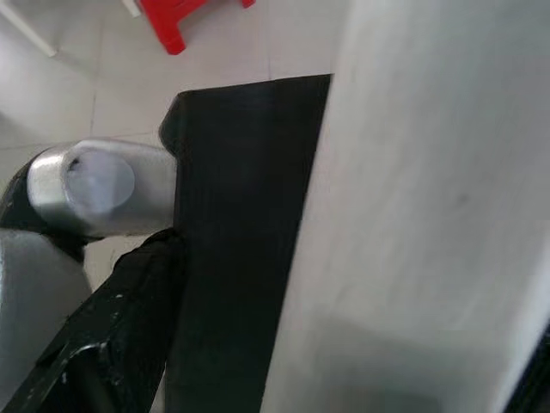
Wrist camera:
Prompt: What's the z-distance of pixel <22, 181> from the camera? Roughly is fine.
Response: Maybe 27 centimeters.

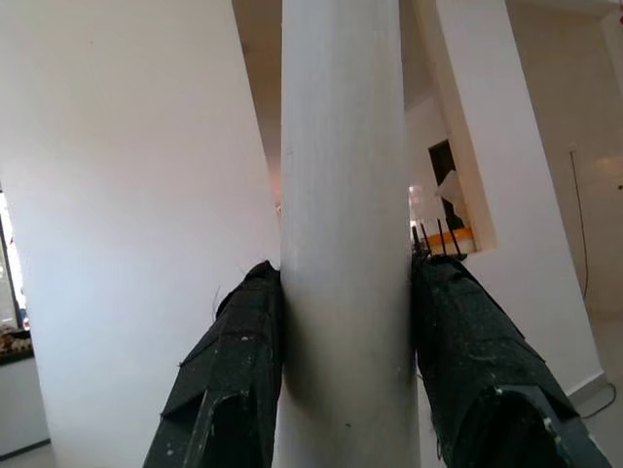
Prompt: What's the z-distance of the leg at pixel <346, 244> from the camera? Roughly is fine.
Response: Maybe 8 centimeters.

